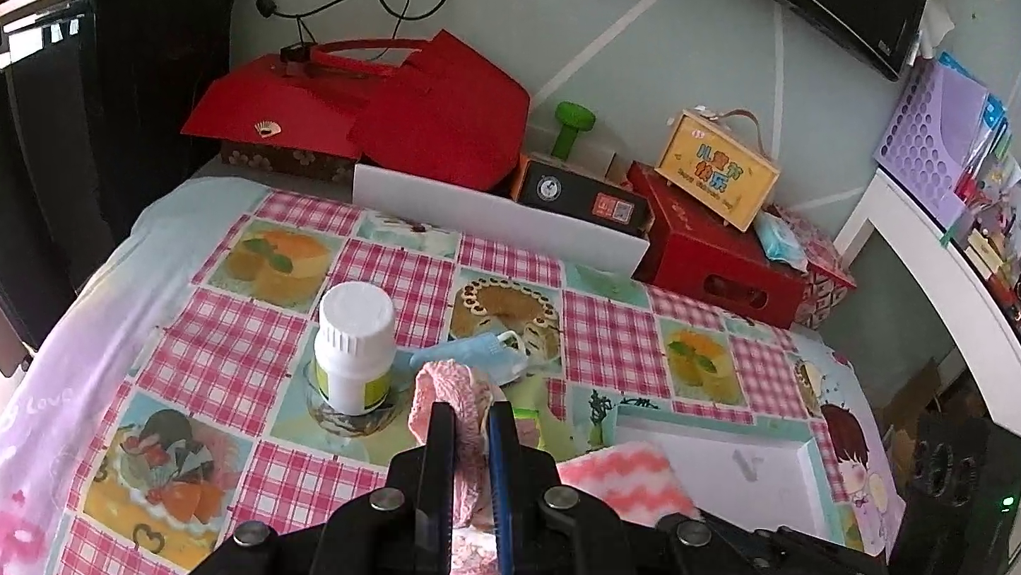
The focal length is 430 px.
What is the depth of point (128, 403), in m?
0.27
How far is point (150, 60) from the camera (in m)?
0.44
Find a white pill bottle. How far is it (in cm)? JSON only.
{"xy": [355, 346], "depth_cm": 26.5}
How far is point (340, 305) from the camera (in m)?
0.27
